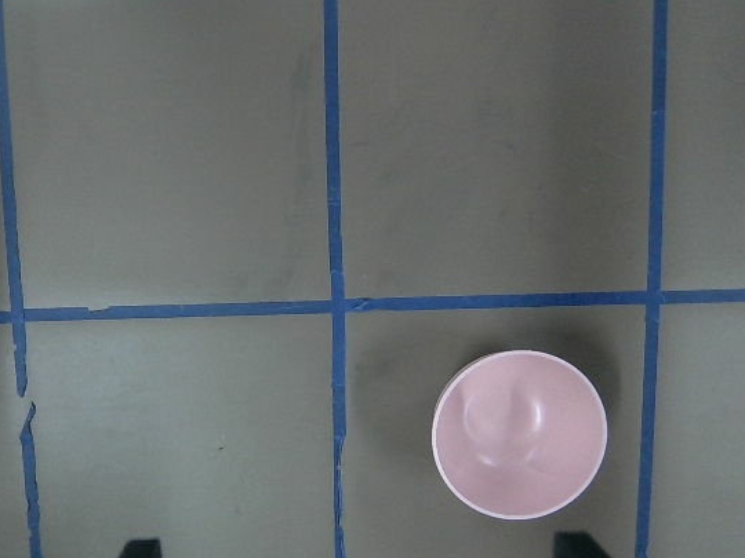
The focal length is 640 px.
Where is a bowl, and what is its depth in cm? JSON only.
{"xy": [519, 422], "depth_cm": 48.6}
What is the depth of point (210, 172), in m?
0.47
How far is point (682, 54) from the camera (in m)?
0.45
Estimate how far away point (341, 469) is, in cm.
49.7
